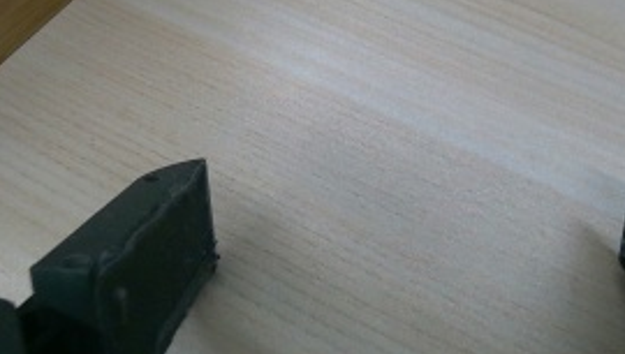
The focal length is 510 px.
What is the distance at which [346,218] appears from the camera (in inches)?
4.20

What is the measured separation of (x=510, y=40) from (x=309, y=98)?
0.054m

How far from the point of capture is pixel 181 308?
8.0cm

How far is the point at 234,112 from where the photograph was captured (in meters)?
0.121

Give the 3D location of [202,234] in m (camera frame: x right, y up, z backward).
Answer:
(-0.018, -0.009, -0.086)

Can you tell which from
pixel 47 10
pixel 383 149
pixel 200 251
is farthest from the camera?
pixel 47 10

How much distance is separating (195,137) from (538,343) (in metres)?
0.085

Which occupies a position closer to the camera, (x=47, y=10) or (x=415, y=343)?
(x=415, y=343)

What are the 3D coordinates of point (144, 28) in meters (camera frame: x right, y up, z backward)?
(-0.043, 0.039, -0.136)

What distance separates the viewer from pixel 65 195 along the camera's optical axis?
0.381 feet

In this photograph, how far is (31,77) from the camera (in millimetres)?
132

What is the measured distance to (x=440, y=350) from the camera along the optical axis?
0.305ft

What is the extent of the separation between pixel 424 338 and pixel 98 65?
0.102 m

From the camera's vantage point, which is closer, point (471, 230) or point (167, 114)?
point (471, 230)

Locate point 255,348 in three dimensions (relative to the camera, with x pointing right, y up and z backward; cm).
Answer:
(-1.0, -3.2, -9.7)

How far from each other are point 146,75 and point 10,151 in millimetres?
34

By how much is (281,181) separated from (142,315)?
0.161 ft

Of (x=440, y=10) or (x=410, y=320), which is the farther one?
(x=440, y=10)

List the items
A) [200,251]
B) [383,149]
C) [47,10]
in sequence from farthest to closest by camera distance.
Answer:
[47,10], [383,149], [200,251]

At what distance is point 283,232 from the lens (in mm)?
107

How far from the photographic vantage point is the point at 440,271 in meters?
0.099

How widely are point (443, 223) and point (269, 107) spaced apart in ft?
0.160

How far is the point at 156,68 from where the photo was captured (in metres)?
0.129
